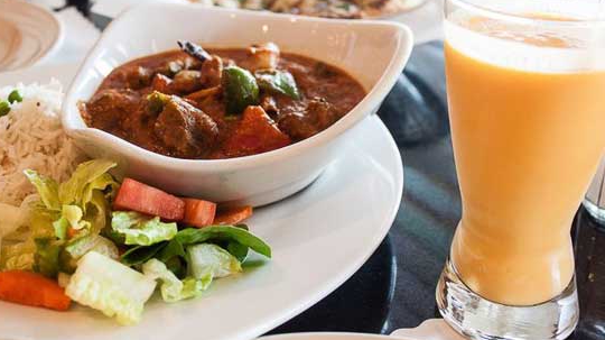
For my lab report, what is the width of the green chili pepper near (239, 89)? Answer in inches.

about 0.7 inches

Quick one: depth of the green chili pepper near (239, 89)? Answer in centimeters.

about 58.4 centimeters

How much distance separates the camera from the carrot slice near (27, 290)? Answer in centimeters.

about 49.6 centimeters

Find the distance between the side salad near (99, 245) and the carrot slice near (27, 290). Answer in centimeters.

about 3.5 centimeters

